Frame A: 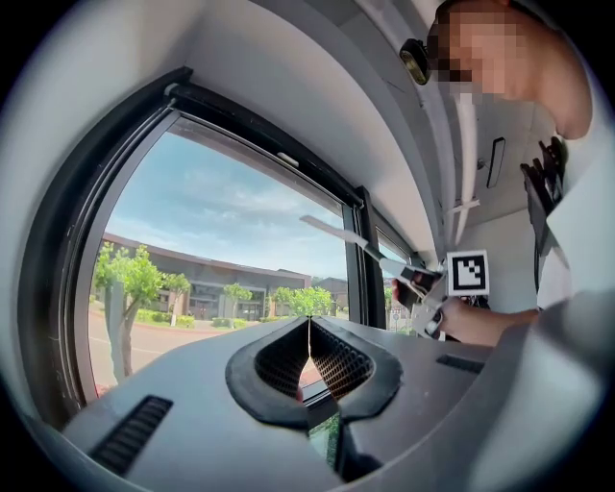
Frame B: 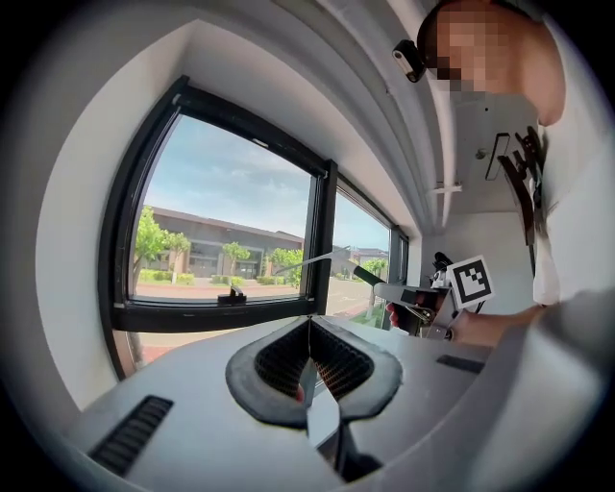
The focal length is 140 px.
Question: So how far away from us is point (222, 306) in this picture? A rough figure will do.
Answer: 0.48m

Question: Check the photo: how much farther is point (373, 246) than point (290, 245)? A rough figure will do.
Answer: 0.81m

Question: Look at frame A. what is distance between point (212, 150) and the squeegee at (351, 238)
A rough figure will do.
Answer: 0.48m

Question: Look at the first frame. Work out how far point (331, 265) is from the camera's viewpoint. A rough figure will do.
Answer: 0.58m

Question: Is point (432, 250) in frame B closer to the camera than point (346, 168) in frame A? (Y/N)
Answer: N

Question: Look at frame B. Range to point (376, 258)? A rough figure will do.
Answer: 1.67m

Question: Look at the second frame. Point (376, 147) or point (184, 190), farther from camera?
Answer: Point (376, 147)

